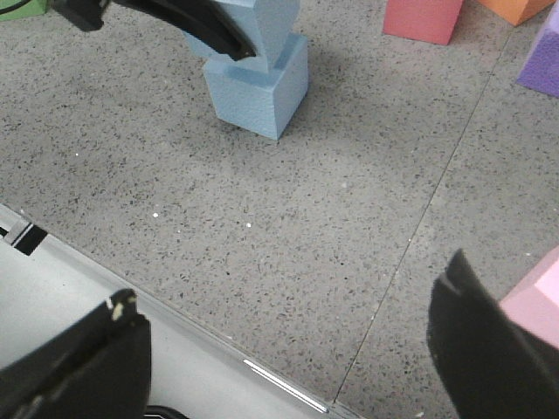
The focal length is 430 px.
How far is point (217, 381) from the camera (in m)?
1.071
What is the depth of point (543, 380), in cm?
6.9
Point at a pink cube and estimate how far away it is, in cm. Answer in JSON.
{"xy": [428, 21], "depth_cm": 37.5}
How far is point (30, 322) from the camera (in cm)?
117.2
